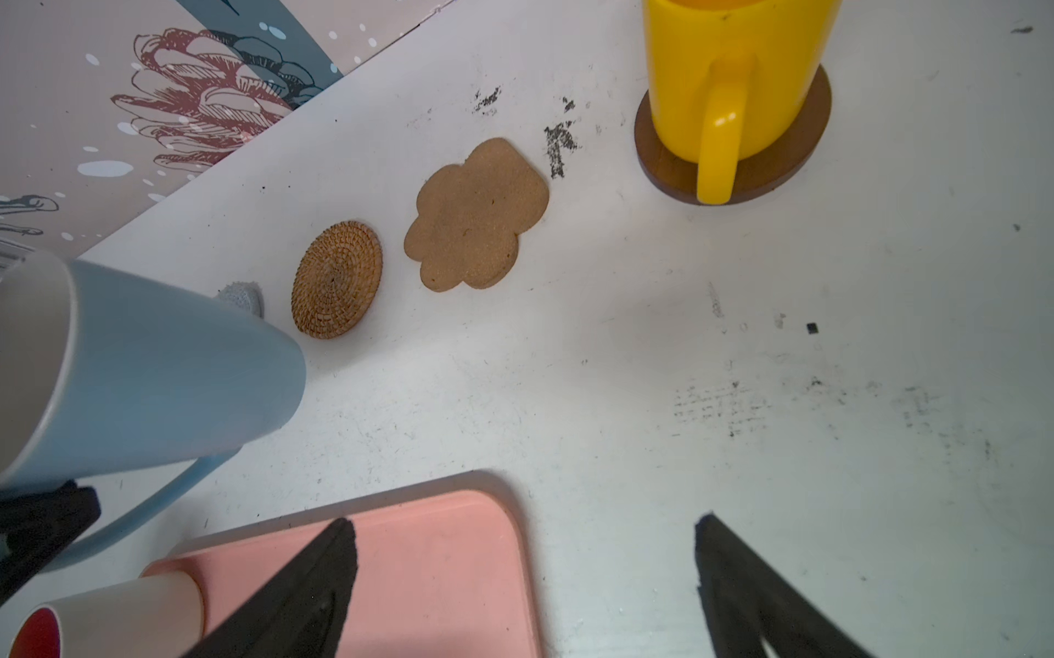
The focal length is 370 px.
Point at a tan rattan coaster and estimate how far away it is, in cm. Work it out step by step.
Location: (335, 278)
Opposite edges: (309, 335), (365, 224)
Size in the image = √((365 − 309)² + (335 − 224)²) = 124 px
Real size ≈ 10.7 cm
Distance from the camera = focal length × real size ÷ size in the image = 370 × 10.7 ÷ 124 = 31.9 cm
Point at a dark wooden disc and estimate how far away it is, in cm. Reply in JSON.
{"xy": [772, 171], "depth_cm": 21.4}
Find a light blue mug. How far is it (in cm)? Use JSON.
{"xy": [148, 369], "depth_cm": 14.8}
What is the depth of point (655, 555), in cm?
19.9
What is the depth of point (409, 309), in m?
0.30
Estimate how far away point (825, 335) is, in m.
0.19
